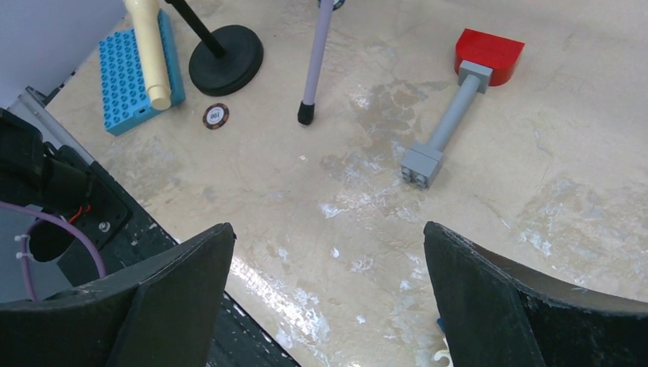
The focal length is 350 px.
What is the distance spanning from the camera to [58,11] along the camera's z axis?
0.600m

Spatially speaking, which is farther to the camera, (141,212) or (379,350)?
(141,212)

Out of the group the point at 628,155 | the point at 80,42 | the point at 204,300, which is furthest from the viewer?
the point at 80,42

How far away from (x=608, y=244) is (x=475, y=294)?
285 mm

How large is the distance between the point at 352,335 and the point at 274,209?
6.32 inches

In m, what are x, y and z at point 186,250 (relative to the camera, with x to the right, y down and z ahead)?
(-0.043, 0.021, 0.108)

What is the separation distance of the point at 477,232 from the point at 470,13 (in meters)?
0.269

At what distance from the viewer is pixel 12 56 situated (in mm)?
588

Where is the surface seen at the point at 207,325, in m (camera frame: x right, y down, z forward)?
(-0.040, 0.049, 0.118)

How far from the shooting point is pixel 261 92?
1.538 ft

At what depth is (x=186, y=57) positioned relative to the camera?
21.24 inches

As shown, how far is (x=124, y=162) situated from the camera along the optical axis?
19.69 inches

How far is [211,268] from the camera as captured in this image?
0.122 meters

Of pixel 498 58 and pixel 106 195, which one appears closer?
pixel 498 58

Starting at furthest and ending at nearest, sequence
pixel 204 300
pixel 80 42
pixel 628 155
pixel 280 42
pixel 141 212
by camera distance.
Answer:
pixel 80 42
pixel 280 42
pixel 141 212
pixel 628 155
pixel 204 300

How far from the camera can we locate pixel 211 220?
1.381ft

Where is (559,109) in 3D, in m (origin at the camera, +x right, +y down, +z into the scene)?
(0.239, -0.075, 0.344)

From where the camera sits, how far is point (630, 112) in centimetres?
32.3

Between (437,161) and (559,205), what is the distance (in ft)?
0.388

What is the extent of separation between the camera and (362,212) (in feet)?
1.207

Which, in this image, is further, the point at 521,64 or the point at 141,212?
the point at 141,212

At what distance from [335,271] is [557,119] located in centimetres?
27.3

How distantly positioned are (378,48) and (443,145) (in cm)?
16.7
